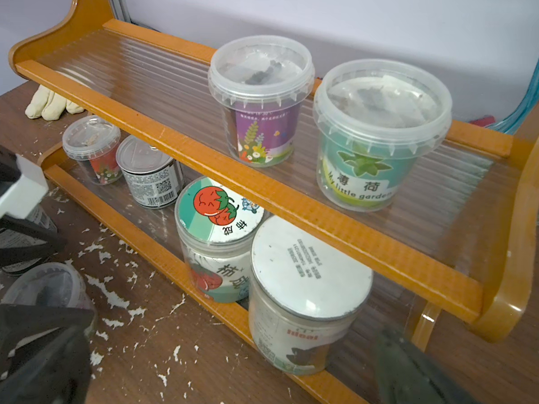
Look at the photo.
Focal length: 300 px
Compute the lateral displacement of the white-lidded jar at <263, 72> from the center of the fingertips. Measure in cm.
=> right 2.2 cm
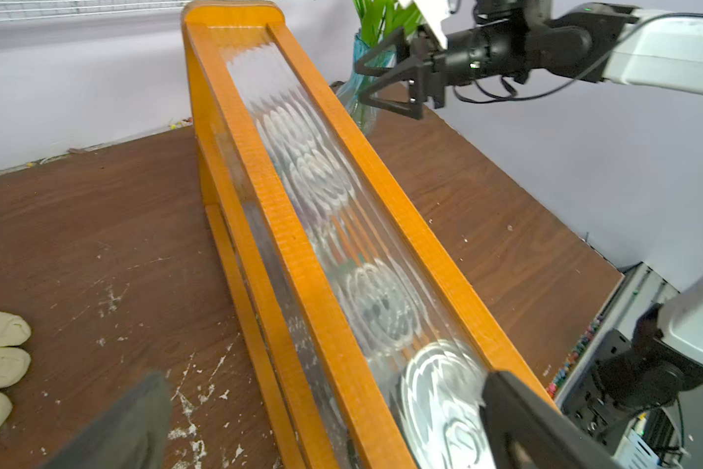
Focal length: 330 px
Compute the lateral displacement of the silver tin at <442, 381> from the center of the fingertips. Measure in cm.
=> right 6.6 cm
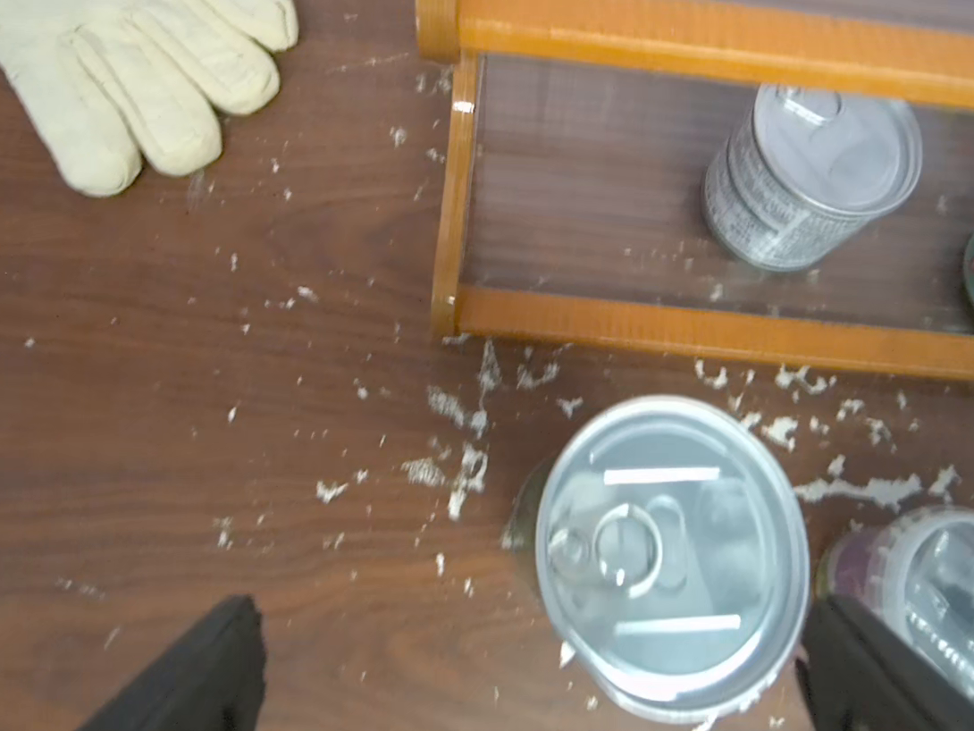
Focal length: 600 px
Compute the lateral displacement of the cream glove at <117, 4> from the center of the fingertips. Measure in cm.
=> left 21.6 cm
